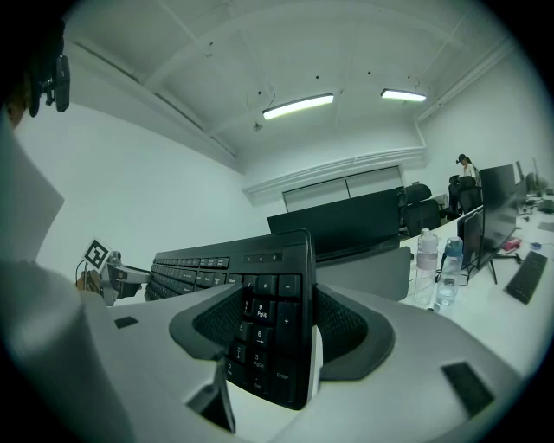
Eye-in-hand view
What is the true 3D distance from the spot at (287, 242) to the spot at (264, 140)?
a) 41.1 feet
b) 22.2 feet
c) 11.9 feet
c
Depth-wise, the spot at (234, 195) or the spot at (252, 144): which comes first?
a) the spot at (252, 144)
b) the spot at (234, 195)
b
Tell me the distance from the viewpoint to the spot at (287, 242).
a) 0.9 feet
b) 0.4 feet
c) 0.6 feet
b
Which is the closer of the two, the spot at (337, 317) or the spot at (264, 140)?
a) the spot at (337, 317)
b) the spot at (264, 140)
a
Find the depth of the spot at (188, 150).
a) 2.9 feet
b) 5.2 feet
b
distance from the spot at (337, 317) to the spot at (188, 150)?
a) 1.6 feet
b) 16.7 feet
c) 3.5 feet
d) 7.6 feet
d
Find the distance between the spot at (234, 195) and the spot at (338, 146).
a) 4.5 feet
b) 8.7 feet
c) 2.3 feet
b
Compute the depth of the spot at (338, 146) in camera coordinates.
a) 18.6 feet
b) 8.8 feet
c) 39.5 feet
b
